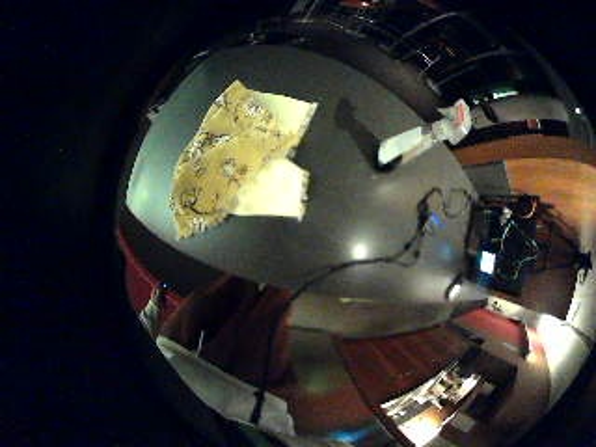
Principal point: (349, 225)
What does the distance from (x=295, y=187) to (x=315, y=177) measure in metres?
0.053

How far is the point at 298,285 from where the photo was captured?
300 millimetres

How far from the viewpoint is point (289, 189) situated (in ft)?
0.875

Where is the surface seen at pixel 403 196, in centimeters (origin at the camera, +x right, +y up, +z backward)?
(14.3, 7.7, -38.6)

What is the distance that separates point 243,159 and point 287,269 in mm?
231

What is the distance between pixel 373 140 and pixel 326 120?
12.6cm

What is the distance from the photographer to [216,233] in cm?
23.2

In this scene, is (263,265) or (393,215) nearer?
(263,265)

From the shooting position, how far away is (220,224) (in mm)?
235

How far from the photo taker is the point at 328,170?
12.25 inches

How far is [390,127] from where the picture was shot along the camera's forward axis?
0.362 metres

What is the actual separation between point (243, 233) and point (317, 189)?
0.588 ft

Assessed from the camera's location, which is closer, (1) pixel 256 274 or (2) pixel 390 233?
(1) pixel 256 274

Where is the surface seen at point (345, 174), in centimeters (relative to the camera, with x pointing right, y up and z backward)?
(-0.8, 11.3, -32.5)

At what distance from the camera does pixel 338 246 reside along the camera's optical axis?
329mm

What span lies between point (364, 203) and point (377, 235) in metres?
0.082

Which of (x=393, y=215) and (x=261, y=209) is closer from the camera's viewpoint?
(x=261, y=209)

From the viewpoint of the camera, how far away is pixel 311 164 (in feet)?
0.978

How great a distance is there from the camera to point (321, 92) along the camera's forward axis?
0.284m

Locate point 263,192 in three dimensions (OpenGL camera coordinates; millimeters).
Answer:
(-158, 60, -249)

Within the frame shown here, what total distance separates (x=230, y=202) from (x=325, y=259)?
0.736 feet
